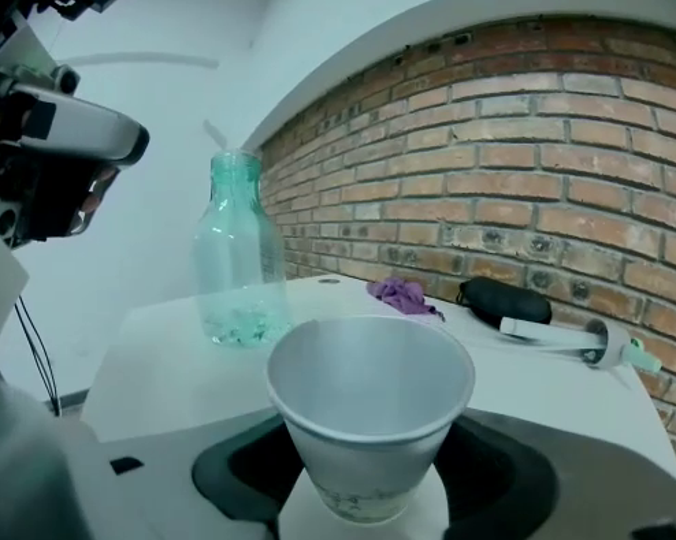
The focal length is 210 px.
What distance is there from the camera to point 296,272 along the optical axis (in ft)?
3.27

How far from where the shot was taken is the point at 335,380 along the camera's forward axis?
0.303 ft

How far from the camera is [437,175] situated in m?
0.43

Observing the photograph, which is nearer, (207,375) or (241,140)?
(207,375)

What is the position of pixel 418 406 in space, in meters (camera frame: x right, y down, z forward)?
(0.036, 0.063, 0.079)

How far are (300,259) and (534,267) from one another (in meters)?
0.85

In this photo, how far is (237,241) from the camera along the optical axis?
9.27 inches

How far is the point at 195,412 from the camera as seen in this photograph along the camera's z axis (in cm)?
13.7

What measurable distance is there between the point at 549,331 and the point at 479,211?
270 millimetres

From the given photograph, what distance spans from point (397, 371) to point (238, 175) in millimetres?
268

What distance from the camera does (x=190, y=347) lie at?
24.2 centimetres

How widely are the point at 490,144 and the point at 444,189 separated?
0.14 m

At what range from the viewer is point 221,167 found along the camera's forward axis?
23.3cm

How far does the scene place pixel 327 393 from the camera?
9.1 cm

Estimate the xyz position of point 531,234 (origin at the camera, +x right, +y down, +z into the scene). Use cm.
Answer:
(34.8, -8.1, 28.9)

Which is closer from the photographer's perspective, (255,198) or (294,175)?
(255,198)

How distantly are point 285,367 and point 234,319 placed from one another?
0.20 m

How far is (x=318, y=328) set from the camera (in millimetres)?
94

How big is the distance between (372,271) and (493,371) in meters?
0.45

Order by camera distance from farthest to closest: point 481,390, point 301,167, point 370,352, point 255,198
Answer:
point 301,167
point 255,198
point 481,390
point 370,352

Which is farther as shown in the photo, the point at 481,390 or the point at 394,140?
the point at 394,140

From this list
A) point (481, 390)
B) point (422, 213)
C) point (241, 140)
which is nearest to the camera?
point (481, 390)

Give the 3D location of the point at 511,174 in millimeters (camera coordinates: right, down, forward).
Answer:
(320, -200, 310)
